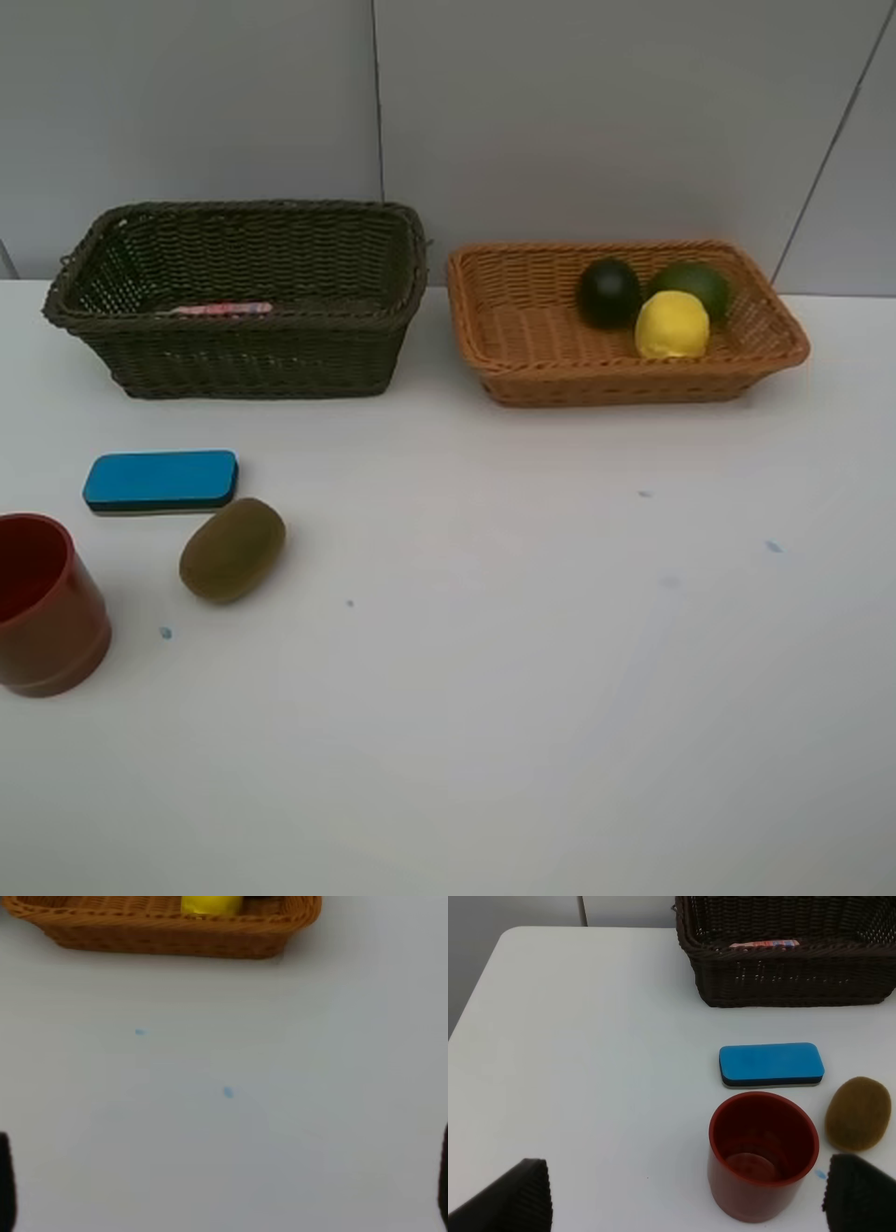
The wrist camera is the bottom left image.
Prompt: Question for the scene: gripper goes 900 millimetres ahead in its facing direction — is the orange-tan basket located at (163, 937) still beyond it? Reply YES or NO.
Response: NO

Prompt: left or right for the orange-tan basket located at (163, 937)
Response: left

